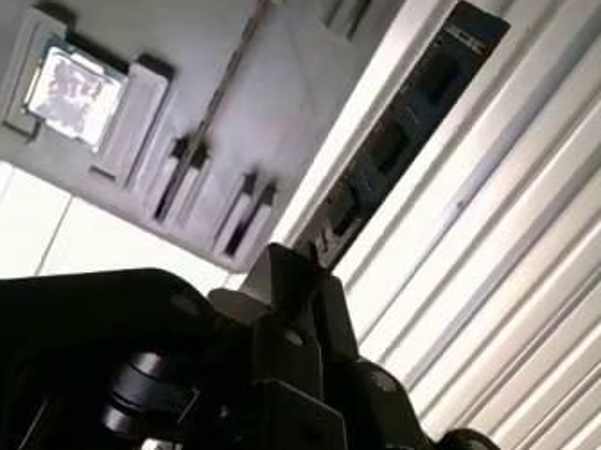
To fit around the processor chip, the fingers should spread 1.4 inches.
The processor chip is at a depth of 12.0 inches.
